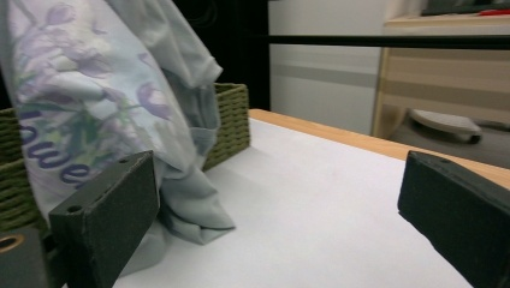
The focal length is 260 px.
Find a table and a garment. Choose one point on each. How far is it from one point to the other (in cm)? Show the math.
Table: at (336, 180), depth ≈ 38.5 cm
Garment: at (90, 90), depth ≈ 20.5 cm
Difference in the image plane ≈ 26.7 cm
Depth difference = 38.5 - 20.5 = 18.0 cm
Total distance = √(difference in the image plane² + depth difference²) = √(26.7² + 18.0²) = 32.2 cm
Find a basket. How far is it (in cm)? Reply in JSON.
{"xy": [232, 120], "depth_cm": 45.0}
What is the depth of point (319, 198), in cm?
35.2
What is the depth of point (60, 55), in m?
0.210
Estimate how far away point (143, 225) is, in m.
0.084
